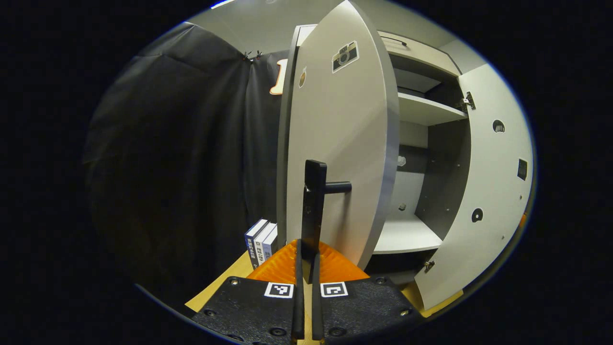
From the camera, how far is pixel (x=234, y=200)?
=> 0.313 metres
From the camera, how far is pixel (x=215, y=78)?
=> 0.219 metres
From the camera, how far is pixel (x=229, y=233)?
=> 0.315 metres
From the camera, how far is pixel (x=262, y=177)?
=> 0.306 metres
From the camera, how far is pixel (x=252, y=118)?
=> 0.287 metres
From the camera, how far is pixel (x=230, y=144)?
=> 0.285 metres
